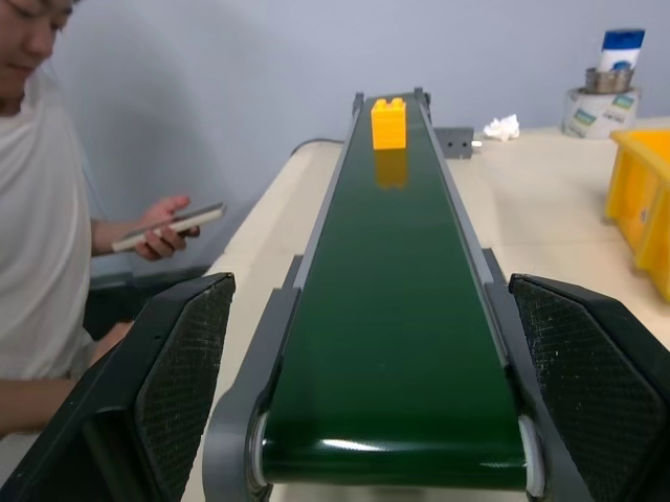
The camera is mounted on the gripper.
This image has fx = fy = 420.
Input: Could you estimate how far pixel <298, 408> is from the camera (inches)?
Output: Maybe 5.3 in.
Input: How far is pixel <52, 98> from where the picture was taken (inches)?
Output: Estimated at 26.6 in.
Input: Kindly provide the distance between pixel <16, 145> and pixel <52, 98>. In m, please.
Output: My estimate is 0.151 m.
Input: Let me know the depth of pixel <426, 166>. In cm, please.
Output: Close to 32.9 cm.
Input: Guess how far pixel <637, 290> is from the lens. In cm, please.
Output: Close to 28.3 cm.
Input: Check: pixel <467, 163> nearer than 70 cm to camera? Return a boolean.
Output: true
